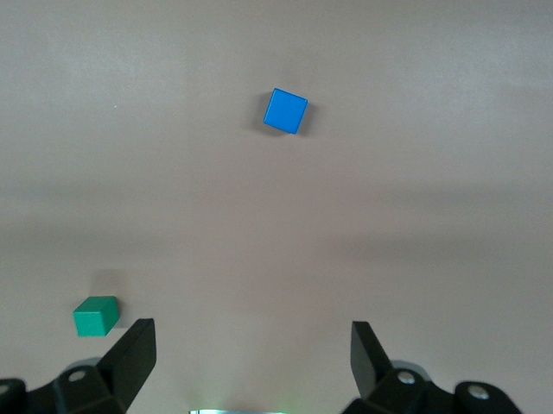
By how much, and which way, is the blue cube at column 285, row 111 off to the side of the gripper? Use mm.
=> right 23
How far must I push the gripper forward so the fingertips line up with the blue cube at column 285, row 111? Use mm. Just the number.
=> 318
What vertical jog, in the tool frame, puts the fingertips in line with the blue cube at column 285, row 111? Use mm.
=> up 158
